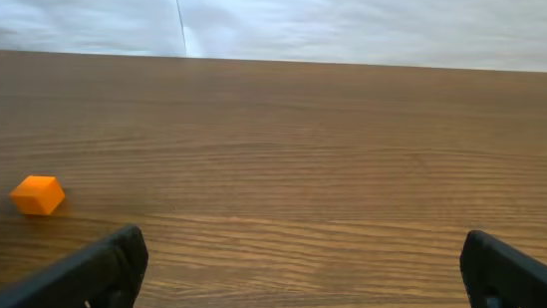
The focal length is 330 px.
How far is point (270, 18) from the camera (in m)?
0.580
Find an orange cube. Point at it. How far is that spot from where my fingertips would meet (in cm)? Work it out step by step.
Where the fingertips would meet: at (303, 246), depth ≈ 9.9 cm
Orange cube: at (37, 195), depth ≈ 30.1 cm
Forward = object depth − fingertip depth = 30.1 − 9.9 = 20.2 cm
Right of the fingertips ≈ -24.6 cm
Down from the fingertips ≈ 1.6 cm
Total distance = √(forward² + right² + down²) = √(20.2² + (-24.6)² + 1.6²) = 31.9 cm
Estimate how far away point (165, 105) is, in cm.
48.4
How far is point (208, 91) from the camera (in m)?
0.523
